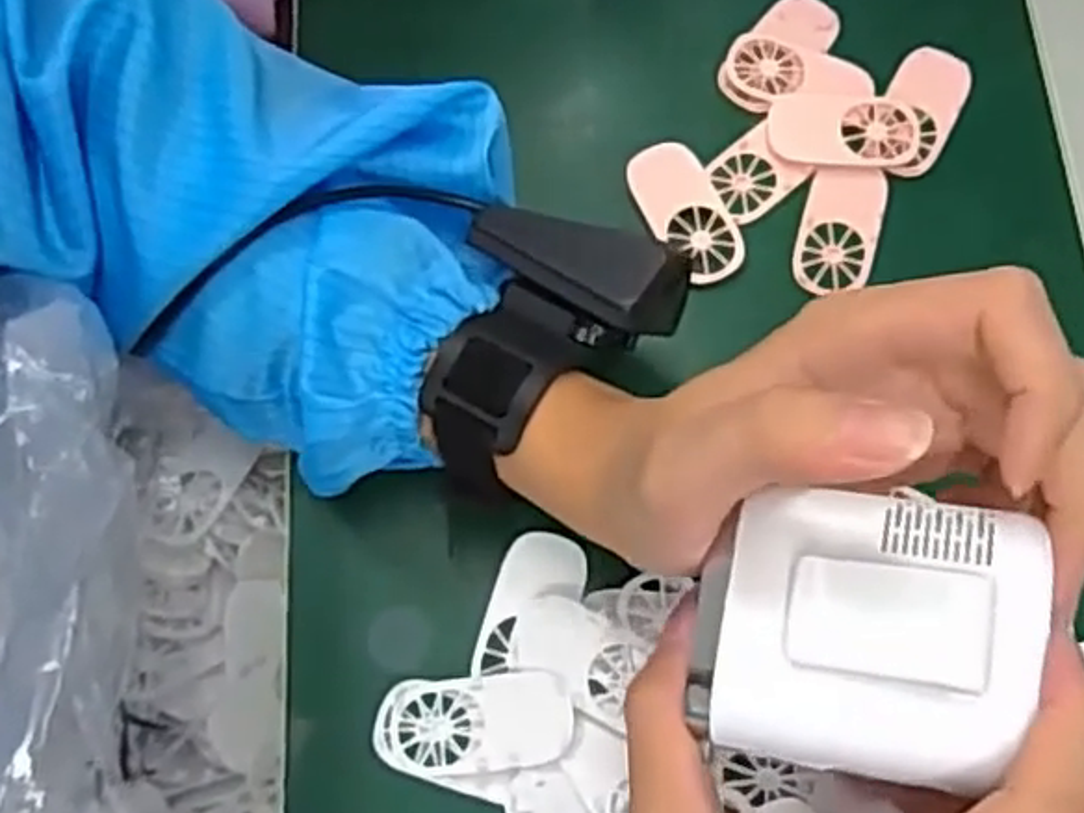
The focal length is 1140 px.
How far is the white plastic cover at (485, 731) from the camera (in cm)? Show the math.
Edges: (372, 735), (574, 717)
Physical size ≈ 6.5 cm
Size in the image = √((574 − 372)² + (735 − 717)²) = 203 px
Depth = focal length × physical size ÷ size in the image = 1140 × 6.5 ÷ 203 = 36.5 cm
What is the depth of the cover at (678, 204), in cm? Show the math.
Edges: (647, 147), (725, 279)
Physical size ≈ 5.7 cm
Size in the image = √((725 − 647)² + (279 − 147)²) = 153 px
Depth = focal length × physical size ÷ size in the image = 1140 × 5.7 ÷ 153 = 42.5 cm
